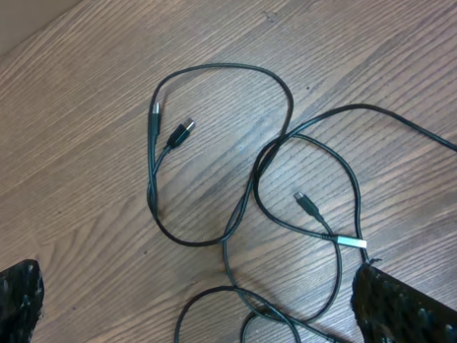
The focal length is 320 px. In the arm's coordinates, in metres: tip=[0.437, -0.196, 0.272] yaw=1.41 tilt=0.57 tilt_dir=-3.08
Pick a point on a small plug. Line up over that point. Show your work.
Small plug: pixel (184, 129)
Spot straight below the gripper: (233, 218)
Gap right in the picture ≈ -0.057 m
Gap up in the picture ≈ 0.101 m
Picture right, in the arm's axes = (cos(yaw), sin(yaw)) = (cos(1.41), sin(1.41)) = (0.160, 0.987)
Picture up, in the arm's axes = (-sin(yaw), cos(yaw)) = (-0.987, 0.160)
Move = gap right · picture right + gap up · picture up = -0.057 · (0.160, 0.987) + 0.101 · (-0.987, 0.160) = (-0.109, -0.040) m
Goal = tip + move = (0.437, -0.196) + (-0.109, -0.040) = (0.328, -0.236) m
Distance to move = √((-0.109)² + (-0.040)²) = 0.116 m
Lined up to begin with (within 0.02 m)? 0.116 ≥ 0.02, so no
